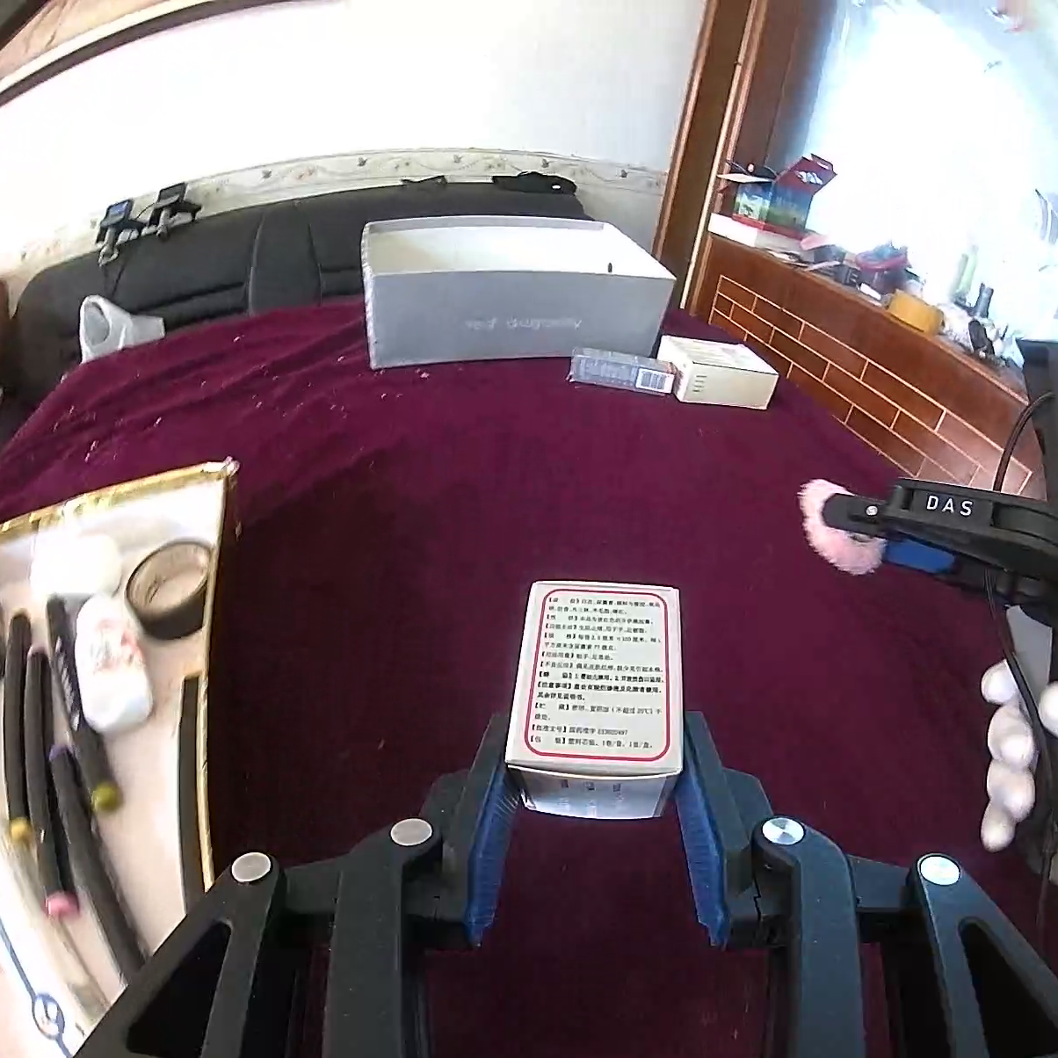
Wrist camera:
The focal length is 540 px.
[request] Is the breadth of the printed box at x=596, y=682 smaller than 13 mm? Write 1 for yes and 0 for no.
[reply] 0
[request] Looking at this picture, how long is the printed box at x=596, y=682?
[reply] Approximately 52 mm.
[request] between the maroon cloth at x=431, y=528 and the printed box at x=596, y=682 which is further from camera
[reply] The maroon cloth.
